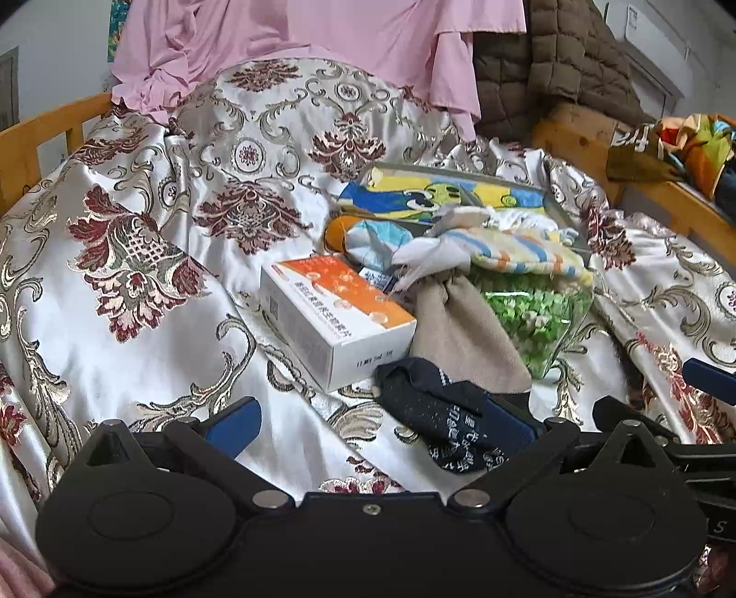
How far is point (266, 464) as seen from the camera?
17.8cm

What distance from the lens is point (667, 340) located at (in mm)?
320

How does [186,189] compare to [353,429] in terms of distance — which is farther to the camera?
[186,189]

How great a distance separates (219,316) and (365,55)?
3.484ft

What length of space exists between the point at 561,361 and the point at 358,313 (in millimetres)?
217

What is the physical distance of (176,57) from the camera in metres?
0.684

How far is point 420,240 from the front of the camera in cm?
30.1

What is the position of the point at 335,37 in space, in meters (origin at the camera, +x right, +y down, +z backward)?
(-0.116, -0.874, -0.806)

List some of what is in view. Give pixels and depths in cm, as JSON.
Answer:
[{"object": "satin bedspread", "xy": [138, 322], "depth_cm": 20.9}, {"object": "striped sock", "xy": [520, 255], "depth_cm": 29.9}, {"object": "beige cloth pouch", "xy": [465, 331], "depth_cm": 29.0}, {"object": "orange-and-white carton", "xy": [336, 318], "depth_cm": 24.9}, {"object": "green-patterned bag", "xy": [533, 318], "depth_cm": 30.2}]

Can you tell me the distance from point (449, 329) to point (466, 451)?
10.9cm

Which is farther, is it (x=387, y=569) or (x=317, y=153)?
(x=317, y=153)

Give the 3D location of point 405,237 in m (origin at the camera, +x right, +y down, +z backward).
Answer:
(0.034, -0.082, -0.345)

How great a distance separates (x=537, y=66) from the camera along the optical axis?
2.024 ft

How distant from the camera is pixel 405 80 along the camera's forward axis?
91.9cm

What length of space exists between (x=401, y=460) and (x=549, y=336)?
0.188 meters

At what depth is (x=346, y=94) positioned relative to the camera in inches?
25.36

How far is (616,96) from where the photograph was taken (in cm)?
65.1

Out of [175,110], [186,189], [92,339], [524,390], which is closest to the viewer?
[92,339]
